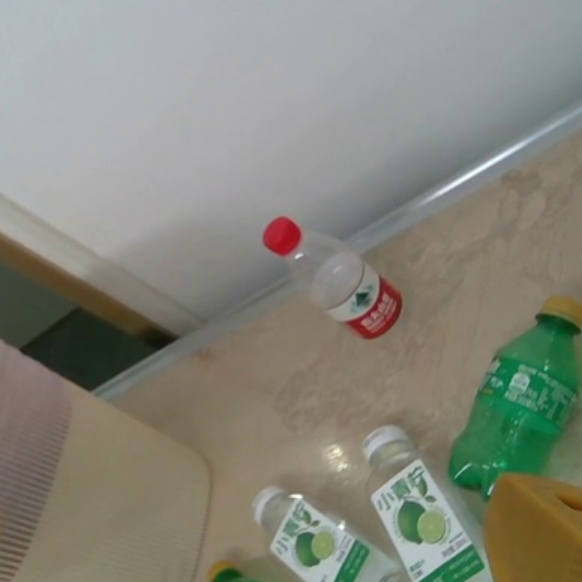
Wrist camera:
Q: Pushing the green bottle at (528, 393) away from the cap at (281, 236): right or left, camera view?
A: Right.
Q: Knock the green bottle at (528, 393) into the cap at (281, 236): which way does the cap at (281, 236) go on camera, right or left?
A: Left.
